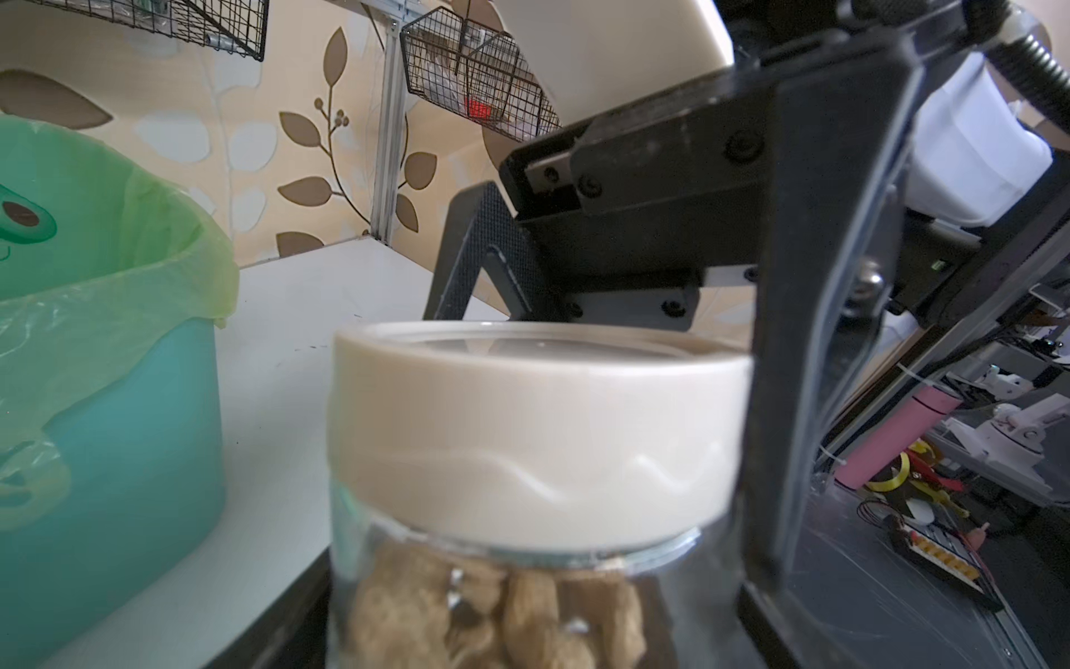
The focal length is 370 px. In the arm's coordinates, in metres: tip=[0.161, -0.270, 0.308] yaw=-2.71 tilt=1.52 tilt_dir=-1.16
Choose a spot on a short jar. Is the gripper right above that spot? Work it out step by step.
Short jar: at (371, 572)
Spot straight below the gripper: below the picture
Error right in the picture ≈ -0.035 m
Error up in the picture ≈ -0.025 m (as if seen from straight overhead; perspective puts the point's pixel above the landing spot)
Picture right, in the arm's axes = (cos(yaw), sin(yaw)) = (cos(-2.71), sin(-2.71)) = (-0.908, -0.418)
Picture up, in the arm's axes = (-sin(yaw), cos(yaw)) = (0.418, -0.908)
Move = error right × picture right + error up × picture up = -0.035 × (-0.908, -0.418) + (-0.025) × (0.418, -0.908) = (0.021, 0.037) m
New position = tip + move = (0.161, -0.270) + (0.021, 0.037) = (0.182, -0.233) m
Distance to move = √(0.021² + 0.037²) = 0.043 m
Lined up (within 0.02 m)? 0.043 ≥ 0.02, so no
